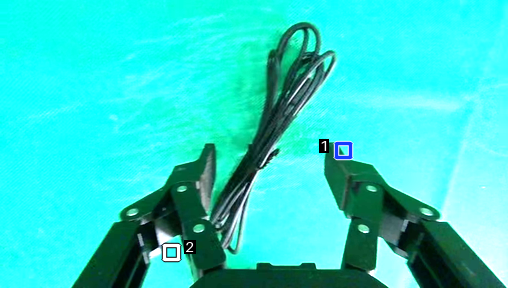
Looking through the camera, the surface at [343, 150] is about 178 mm away.
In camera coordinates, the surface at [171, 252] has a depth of 179 mm.
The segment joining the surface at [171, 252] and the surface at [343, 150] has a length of 137 mm.
